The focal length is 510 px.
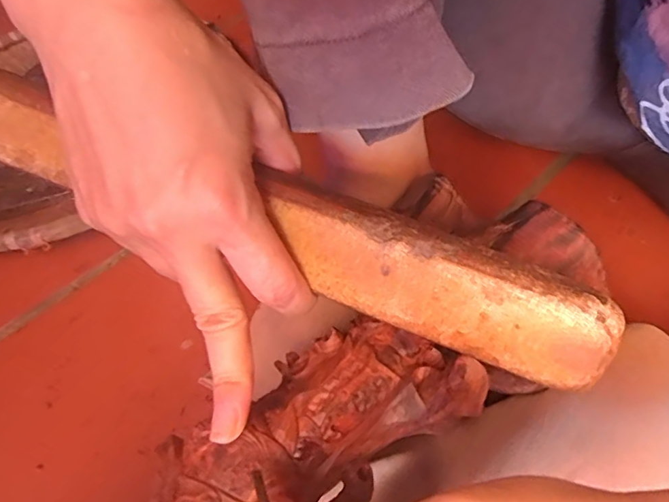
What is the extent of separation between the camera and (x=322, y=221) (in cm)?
19.9

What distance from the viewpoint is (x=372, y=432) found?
206mm

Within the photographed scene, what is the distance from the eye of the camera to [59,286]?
0.39 metres

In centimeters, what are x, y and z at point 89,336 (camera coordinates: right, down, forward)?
(-16.9, 5.9, 36.7)

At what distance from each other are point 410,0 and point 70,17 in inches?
4.34

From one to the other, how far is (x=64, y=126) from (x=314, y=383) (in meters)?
0.14

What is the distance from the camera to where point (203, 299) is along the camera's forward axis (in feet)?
0.64

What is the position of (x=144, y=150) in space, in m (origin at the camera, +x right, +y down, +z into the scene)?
(-0.062, -0.033, 0.171)

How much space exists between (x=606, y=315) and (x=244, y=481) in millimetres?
146

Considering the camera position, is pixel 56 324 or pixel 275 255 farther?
pixel 56 324

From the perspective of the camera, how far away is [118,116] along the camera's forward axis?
0.566 ft

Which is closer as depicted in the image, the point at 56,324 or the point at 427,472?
the point at 427,472

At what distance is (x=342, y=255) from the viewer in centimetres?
20.1

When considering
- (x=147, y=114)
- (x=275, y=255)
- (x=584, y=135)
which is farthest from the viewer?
(x=584, y=135)

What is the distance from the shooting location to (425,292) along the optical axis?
19.6 centimetres

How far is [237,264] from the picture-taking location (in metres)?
0.19

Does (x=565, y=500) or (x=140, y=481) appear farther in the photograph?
(x=140, y=481)

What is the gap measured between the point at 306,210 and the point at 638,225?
0.925 feet

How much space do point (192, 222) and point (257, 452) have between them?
9.0cm

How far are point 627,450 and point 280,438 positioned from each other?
0.478 ft

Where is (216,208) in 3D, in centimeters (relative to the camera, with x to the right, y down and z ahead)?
(-4.0, -1.5, 17.5)

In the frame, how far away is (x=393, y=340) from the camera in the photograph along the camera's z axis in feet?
0.73

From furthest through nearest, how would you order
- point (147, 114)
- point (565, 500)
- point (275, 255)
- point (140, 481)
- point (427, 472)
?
point (140, 481)
point (427, 472)
point (275, 255)
point (147, 114)
point (565, 500)
